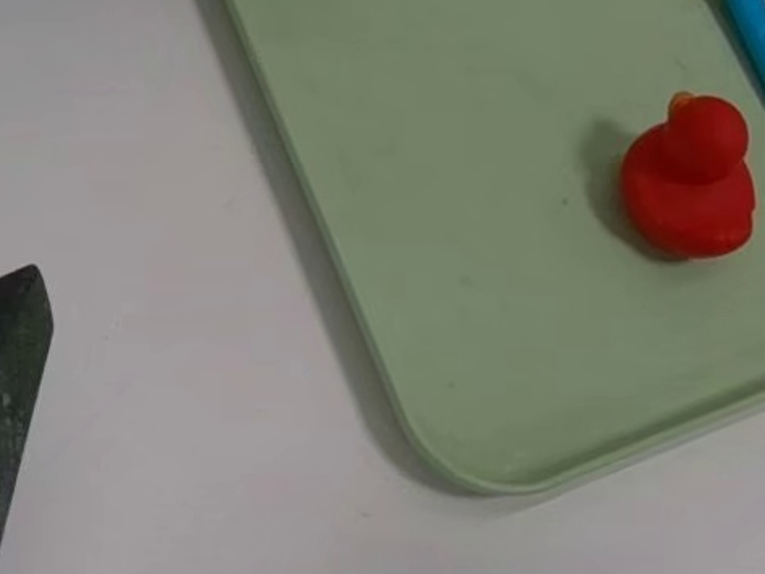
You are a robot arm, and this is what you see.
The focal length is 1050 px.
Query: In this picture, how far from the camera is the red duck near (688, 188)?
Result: Around 13.4 in.
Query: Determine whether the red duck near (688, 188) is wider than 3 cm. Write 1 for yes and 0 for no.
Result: 1
